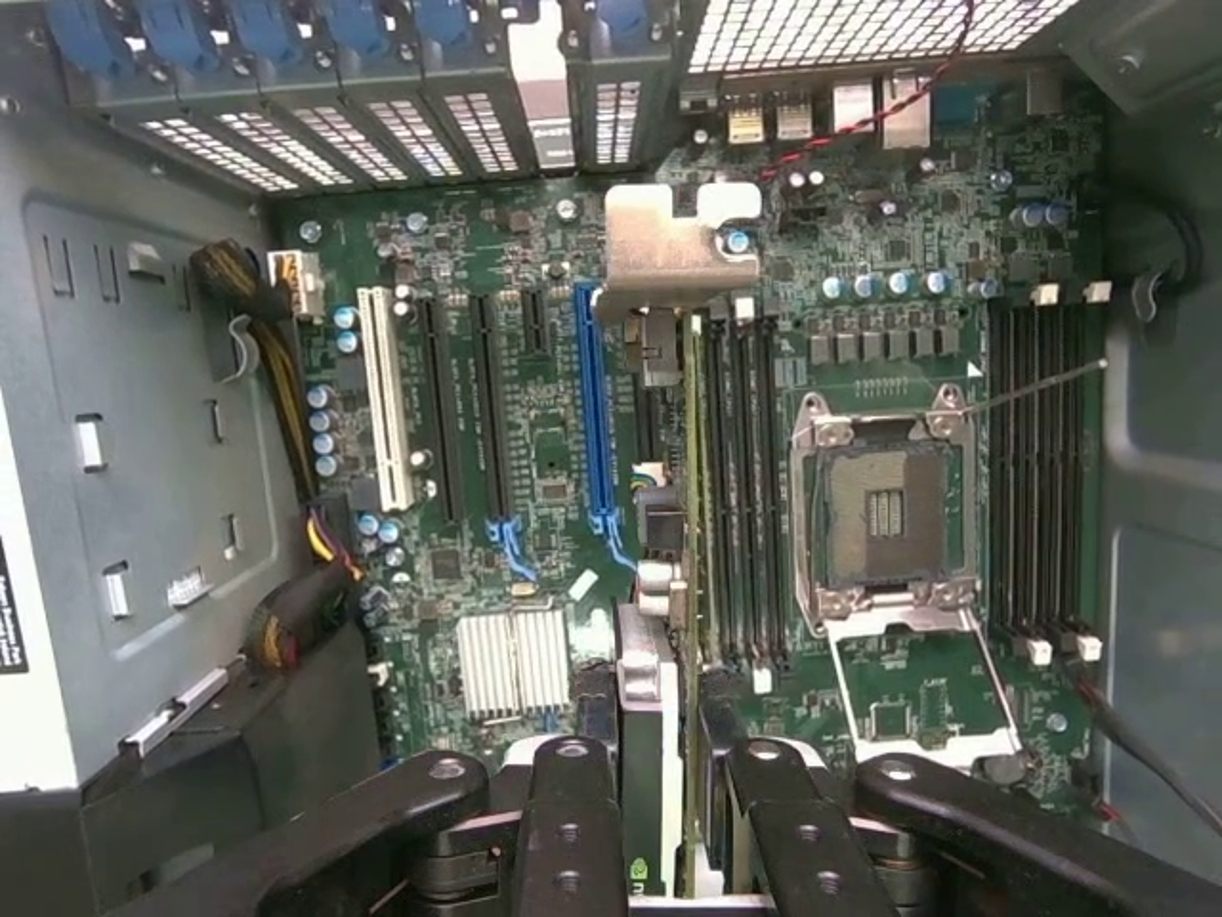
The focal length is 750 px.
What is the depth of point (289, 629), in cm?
24.3
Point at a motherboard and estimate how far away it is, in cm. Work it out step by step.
Pixel: (499, 428)
Opposite edges: (314, 447), (1098, 447)
Apparent size = 1098 - 314 = 784 px
Real size ~ 31.8 cm
Depth = focal length * real size / apparent size = 750 * 31.8 / 784 = 30.4 cm
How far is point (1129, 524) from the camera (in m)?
0.30
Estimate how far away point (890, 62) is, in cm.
25.2
